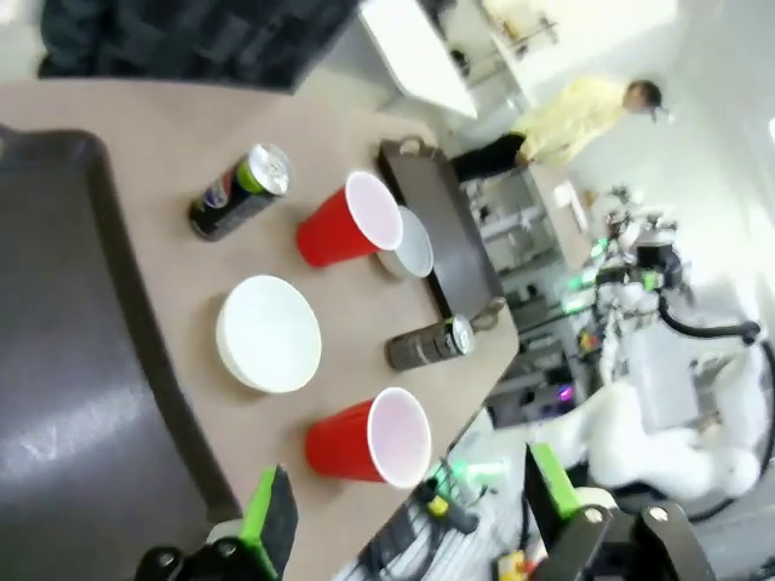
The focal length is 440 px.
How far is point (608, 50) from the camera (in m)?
2.846
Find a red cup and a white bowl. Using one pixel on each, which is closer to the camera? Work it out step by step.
Red cup: at (356, 223), depth ≈ 45.9 cm
White bowl: at (268, 332), depth ≈ 39.2 cm
Compare the depths: 39.2 < 45.9
Closer to the camera: white bowl
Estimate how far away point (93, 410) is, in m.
0.278
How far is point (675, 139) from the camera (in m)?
3.283
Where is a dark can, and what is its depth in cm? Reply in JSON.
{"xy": [257, 180], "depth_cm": 34.8}
